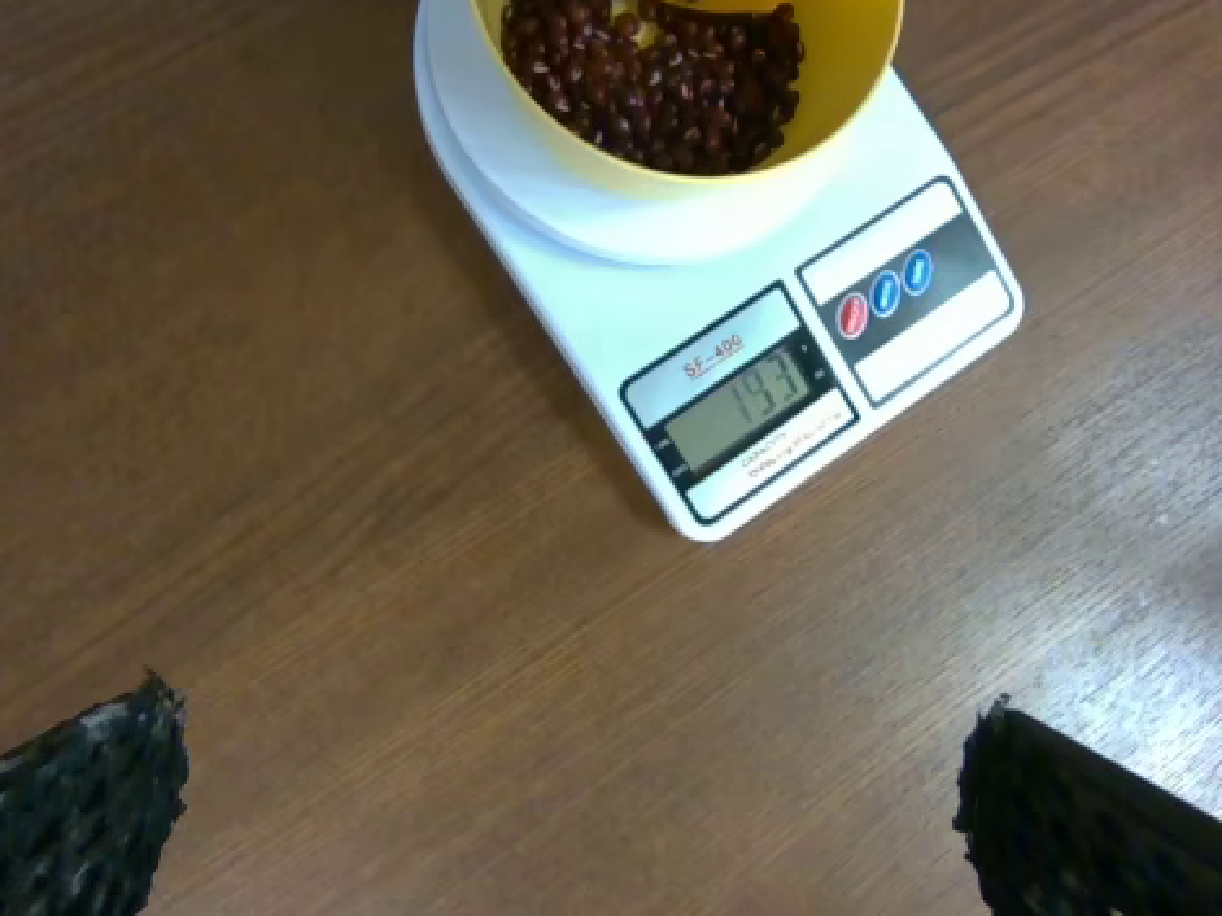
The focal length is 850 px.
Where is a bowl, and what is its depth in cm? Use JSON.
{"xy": [860, 48], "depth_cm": 24.5}
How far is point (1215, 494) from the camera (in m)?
0.32
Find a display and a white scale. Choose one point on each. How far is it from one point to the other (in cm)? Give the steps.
Display: at (769, 387), depth ≈ 28.4 cm
White scale: at (761, 310), depth ≈ 28.2 cm
Offset in the image plane ≈ 2.6 cm
Depth offset = 28.4 − 28.2 = 0.2 cm
Straight-line distance = √(offset in the image plane² + depth offset²) = √(2.6² + 0.2²) = 2.6 cm
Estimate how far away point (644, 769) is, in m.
0.29
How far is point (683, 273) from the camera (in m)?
0.28
